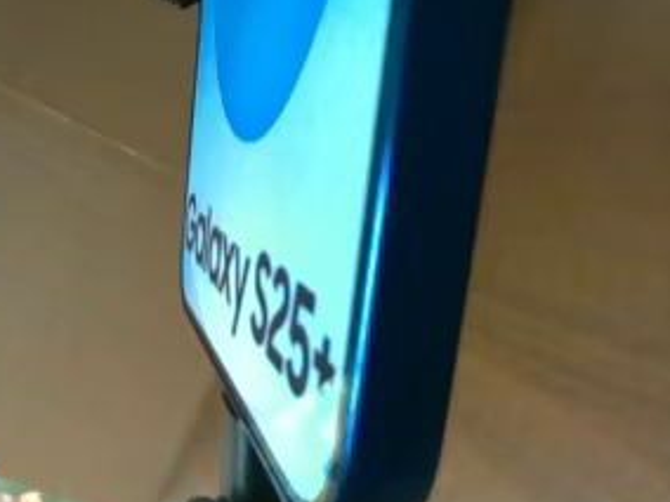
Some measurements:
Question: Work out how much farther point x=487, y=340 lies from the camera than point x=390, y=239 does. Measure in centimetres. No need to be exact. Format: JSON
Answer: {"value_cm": 41}

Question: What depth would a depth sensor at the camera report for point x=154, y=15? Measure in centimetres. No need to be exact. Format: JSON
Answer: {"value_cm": 77}

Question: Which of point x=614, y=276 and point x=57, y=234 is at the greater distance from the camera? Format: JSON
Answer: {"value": "point x=57, y=234"}

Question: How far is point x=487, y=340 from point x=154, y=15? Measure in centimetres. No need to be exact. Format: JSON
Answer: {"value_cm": 50}

